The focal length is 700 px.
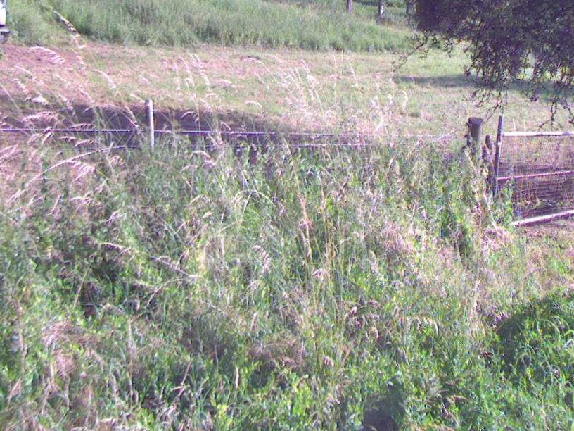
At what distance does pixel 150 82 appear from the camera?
18.5 metres

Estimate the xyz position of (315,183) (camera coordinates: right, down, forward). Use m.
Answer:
(0.24, -0.26, 5.88)

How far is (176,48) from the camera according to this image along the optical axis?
88.6 feet

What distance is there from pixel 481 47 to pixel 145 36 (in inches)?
630

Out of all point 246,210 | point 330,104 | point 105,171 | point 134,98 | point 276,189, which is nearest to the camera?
point 105,171

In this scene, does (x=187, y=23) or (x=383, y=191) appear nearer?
(x=383, y=191)

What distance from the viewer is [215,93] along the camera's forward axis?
18.6 m

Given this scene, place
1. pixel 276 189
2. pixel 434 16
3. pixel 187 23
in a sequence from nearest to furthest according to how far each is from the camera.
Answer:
pixel 276 189
pixel 434 16
pixel 187 23

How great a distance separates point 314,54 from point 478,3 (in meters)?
18.5

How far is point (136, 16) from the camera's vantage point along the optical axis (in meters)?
28.0

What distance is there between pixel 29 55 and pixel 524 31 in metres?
14.0

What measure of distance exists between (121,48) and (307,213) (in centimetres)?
2070

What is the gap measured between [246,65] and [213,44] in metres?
4.45

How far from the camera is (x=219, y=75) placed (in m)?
22.5

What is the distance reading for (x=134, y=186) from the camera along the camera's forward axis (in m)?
4.78

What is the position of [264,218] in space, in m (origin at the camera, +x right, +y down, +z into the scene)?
(-0.17, 0.02, 5.37)

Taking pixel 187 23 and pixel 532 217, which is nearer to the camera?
pixel 532 217

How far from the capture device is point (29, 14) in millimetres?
23096

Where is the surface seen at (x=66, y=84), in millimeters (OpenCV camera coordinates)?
(-5159, -2941, 15958)

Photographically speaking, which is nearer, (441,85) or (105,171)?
(105,171)

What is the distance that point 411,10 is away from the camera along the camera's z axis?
1578 centimetres

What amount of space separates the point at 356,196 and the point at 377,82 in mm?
19810

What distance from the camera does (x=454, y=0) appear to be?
13496 mm
